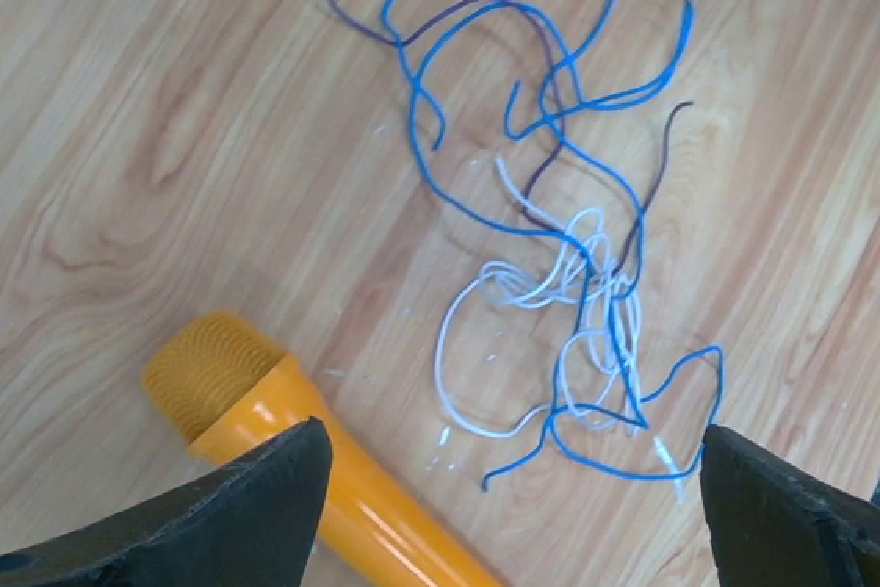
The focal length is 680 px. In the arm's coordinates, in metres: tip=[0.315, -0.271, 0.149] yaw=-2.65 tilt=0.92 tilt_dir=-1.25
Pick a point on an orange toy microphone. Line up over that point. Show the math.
Orange toy microphone: pixel (230, 388)
Where the gripper would land: (440, 403)
Error right in the image ≈ -0.074 m
Error up in the image ≈ 0.008 m
Image right, in the arm's axes = (cos(yaw), sin(yaw)) = (cos(-2.65), sin(-2.65)) = (-0.882, -0.472)
Image up, in the arm's axes = (-sin(yaw), cos(yaw)) = (0.472, -0.882)
Move = error right × image right + error up × image up = -0.074 × (-0.882, -0.472) + 0.008 × (0.472, -0.882) = (0.069, 0.028) m
Target = tip + move = (0.315, -0.271) + (0.069, 0.028) = (0.384, -0.243) m
Distance to move = √(0.069² + 0.028²) = 0.074 m
Already lined up (within 0.02 m)? 0.074 ≥ 0.02, so no
